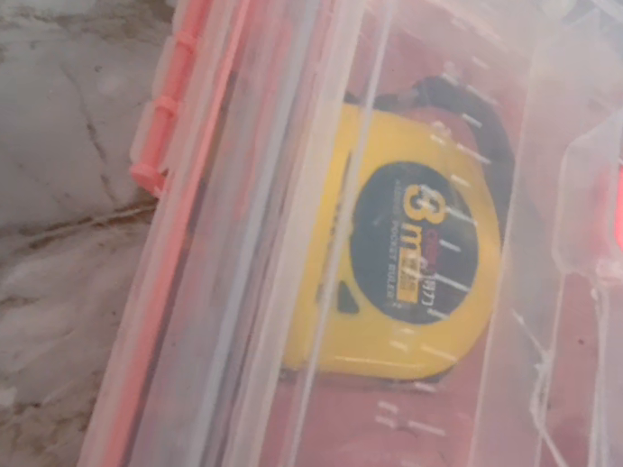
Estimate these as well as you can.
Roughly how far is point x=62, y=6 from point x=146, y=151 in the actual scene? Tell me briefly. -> About 6 cm apart.
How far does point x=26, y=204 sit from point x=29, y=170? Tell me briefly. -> ~1 cm
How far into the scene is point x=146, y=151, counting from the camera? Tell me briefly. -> Estimated at 18 cm.
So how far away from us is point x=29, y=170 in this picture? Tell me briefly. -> 19 cm.
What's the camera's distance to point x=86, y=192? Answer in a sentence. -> Point x=86, y=192 sits about 19 cm away.
